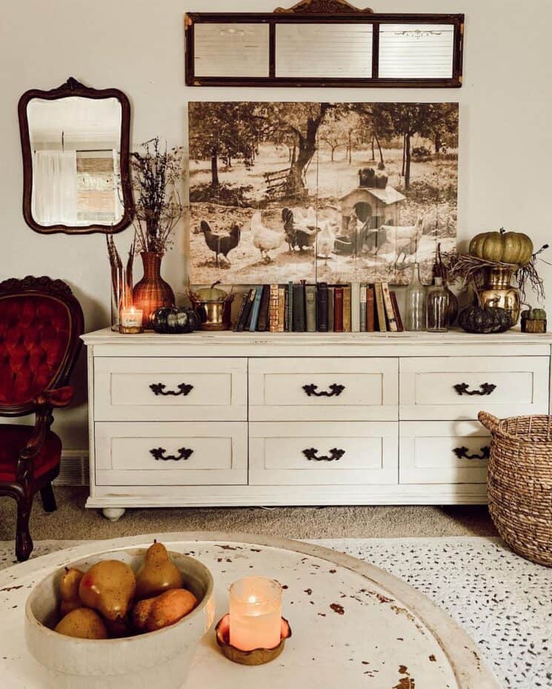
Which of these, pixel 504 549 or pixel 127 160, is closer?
pixel 504 549

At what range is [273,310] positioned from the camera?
118 inches

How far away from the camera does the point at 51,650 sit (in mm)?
770

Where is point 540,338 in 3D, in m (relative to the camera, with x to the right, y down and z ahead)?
(1.16, -0.03, 2.73)

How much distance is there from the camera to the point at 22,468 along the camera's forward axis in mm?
2373

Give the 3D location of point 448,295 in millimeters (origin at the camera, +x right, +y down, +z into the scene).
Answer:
(855, -240, 3090)

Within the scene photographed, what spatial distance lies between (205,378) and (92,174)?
1.28 m

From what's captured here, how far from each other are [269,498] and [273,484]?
0.06 metres

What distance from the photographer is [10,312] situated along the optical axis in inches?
118

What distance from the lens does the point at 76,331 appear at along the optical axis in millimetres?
2918

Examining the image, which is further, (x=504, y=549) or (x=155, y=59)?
(x=155, y=59)

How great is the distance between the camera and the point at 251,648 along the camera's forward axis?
0.93 metres

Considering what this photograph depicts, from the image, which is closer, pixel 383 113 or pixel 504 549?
pixel 504 549

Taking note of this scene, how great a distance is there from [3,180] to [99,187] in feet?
1.64

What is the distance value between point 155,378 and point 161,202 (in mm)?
958

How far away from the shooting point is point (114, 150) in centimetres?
319

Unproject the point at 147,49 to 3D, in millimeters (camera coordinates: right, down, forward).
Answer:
(-650, -1488, 3154)

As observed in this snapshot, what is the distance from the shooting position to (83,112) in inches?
125

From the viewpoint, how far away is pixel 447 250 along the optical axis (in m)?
3.20

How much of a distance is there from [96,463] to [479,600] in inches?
65.2

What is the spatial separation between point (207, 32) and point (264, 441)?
80.4 inches
